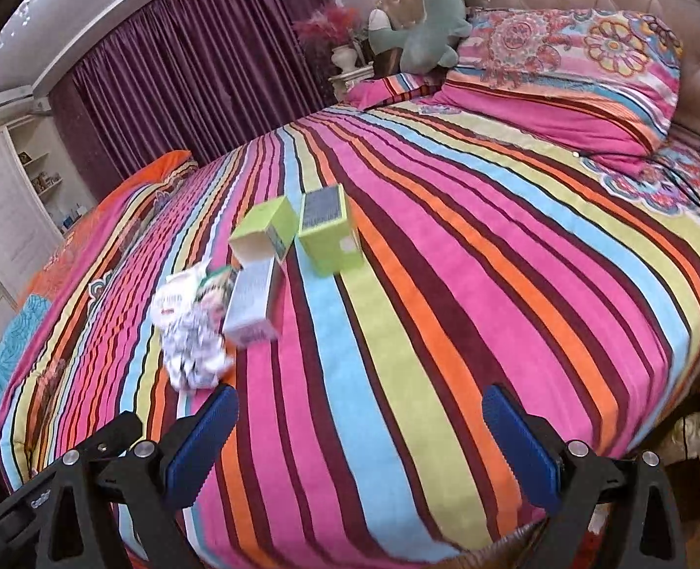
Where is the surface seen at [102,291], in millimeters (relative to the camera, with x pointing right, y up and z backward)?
(-647, -8, -590)

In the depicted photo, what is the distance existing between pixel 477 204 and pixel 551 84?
0.36m

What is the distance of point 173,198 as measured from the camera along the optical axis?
1.06 m

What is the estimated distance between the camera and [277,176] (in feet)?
2.03

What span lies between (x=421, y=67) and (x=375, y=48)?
699 millimetres

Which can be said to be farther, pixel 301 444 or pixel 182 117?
pixel 182 117

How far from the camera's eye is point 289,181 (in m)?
0.56

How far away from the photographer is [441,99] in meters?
0.71

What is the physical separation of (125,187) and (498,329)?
1266 mm

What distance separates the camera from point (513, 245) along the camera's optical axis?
9.39 inches

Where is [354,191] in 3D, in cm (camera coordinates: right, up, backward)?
(0.6, 13.4, -42.2)

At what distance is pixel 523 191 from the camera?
0.29 m

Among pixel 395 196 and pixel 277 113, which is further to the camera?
pixel 277 113

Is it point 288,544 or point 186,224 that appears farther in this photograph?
point 186,224

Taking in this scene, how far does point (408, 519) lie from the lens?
0.430ft

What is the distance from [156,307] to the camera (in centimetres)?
32.6

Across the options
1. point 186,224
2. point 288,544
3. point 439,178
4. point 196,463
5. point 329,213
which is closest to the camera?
point 196,463

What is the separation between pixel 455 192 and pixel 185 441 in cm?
34.9

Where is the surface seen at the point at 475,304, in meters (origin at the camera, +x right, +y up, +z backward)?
(0.094, -0.014, -0.210)

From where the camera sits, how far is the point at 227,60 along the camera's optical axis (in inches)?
77.32

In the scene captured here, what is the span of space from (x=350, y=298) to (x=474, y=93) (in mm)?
639

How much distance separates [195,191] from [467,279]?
3.218 ft

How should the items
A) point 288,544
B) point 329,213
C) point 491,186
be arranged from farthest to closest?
point 491,186
point 329,213
point 288,544
